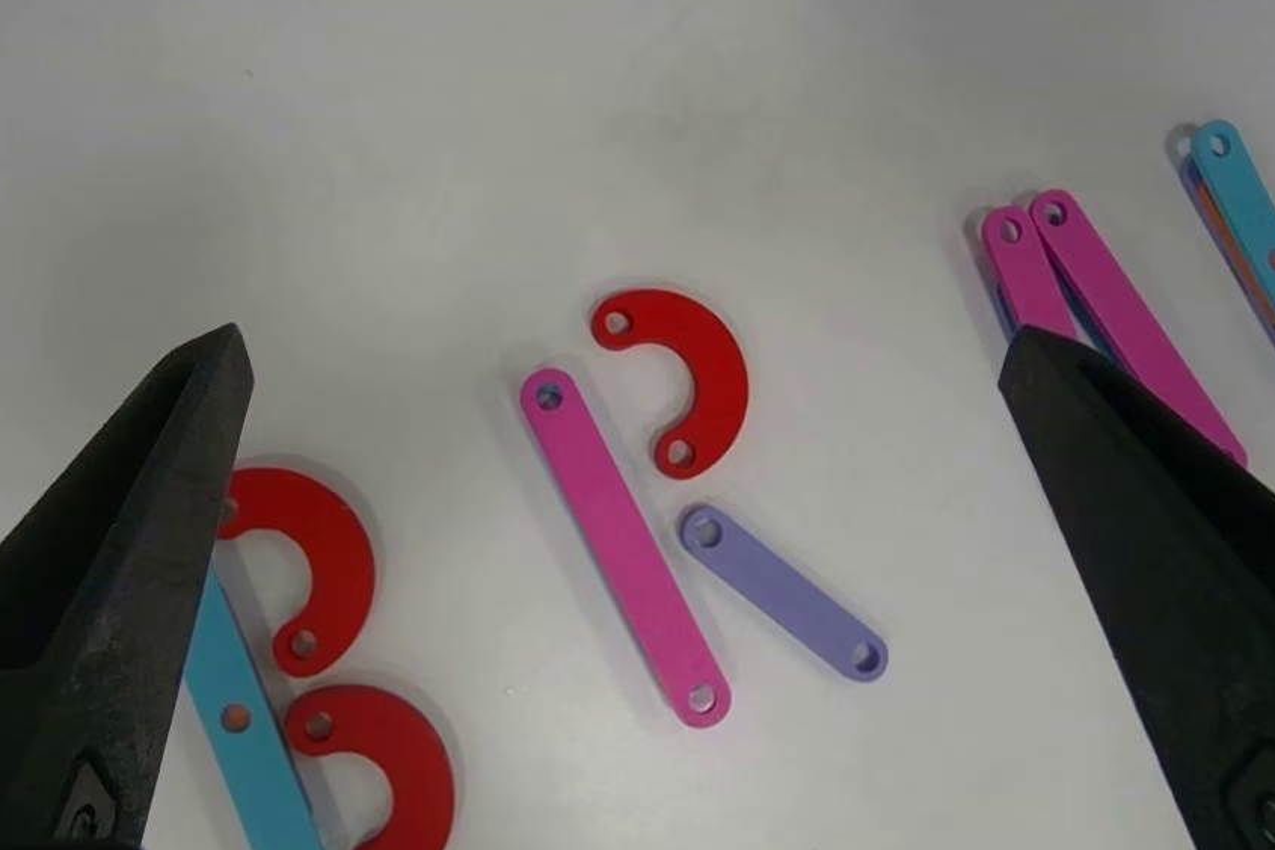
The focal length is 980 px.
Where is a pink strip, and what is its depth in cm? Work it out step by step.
Position in the image: (563, 428)
Edges: (535, 374), (712, 724)
Size in pixels = sqrt((712 - 535)**2 + (724 - 374)**2) = 392 px
Real size ~ 13.2 cm
Depth = focal length * real size / size in pixels = 980 * 13.2 / 392 = 33.0 cm
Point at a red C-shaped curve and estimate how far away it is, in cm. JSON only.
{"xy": [651, 314], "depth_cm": 34.7}
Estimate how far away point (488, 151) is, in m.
0.351
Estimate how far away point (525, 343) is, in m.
0.344
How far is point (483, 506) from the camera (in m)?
0.335
